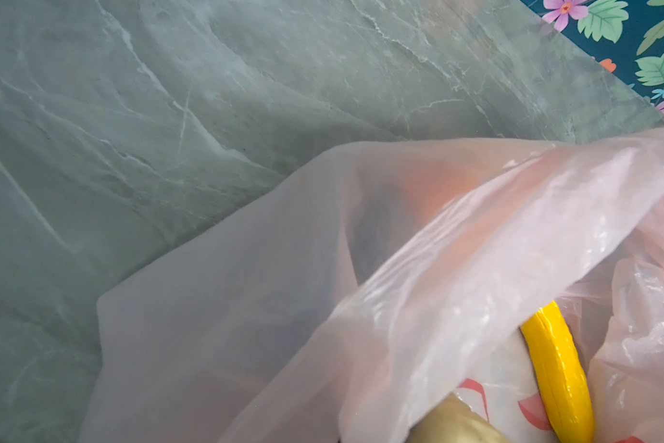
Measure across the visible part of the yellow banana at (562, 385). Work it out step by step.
Real size ~ 3.1 cm
Edge pixels: (540, 392), (585, 379)
Apparent size = sqrt((585 - 540)**2 + (392 - 379)**2) = 47 px
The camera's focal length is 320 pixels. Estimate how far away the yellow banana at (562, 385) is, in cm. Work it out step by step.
Distance from the camera = focal length * real size / apparent size = 320 * 3.1 / 47 = 21.1 cm
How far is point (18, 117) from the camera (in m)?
0.133
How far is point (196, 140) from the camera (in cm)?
16.3
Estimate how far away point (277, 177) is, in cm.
17.9
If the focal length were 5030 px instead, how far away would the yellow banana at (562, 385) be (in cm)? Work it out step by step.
Distance from the camera = focal length * real size / apparent size = 5030 * 3.1 / 47 = 331.8 cm
